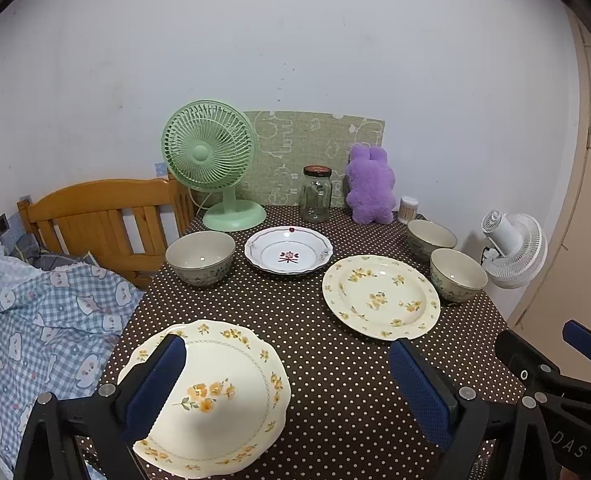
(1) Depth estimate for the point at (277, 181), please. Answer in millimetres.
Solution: It's about 734 mm away.
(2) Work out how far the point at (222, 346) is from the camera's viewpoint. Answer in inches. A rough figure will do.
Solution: I'd say 12 in.
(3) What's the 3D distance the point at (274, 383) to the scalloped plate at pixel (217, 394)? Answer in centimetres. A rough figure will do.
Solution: About 7 cm apart.
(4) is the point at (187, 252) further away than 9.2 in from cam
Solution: yes
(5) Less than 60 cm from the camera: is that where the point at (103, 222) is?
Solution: no
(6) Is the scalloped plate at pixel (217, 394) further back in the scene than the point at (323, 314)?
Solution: no
